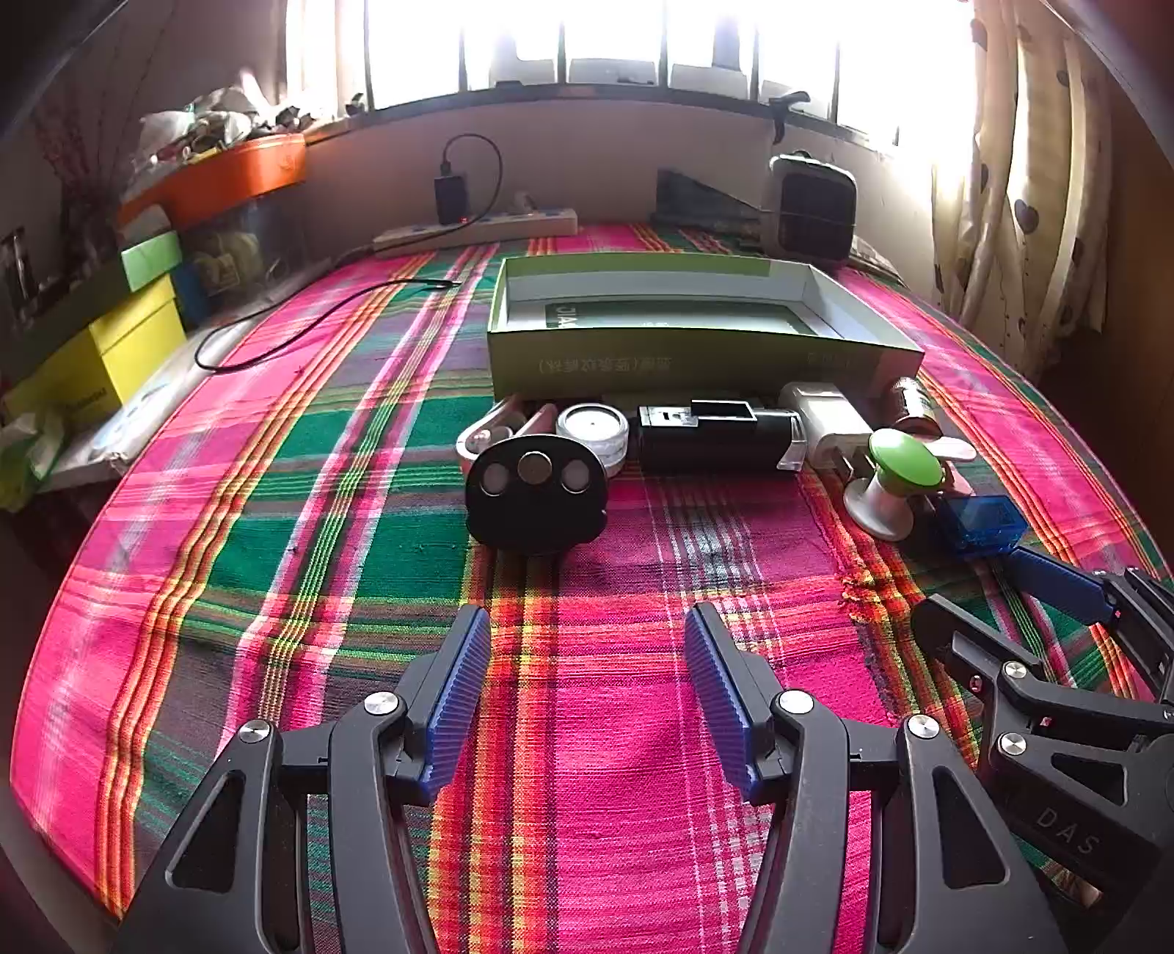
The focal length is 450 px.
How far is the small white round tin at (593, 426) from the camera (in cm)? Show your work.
Physical size: about 2.9 cm
Opposite edges: (570, 406), (626, 454)
Size in the image = sqrt((626 - 570)^2 + (454 - 406)^2) = 74 px
Depth = focal length * physical size / size in the image = 450 * 2.9 / 74 = 17.6 cm
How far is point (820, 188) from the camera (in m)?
0.36
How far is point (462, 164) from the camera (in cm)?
48.7
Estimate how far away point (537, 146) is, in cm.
48.2
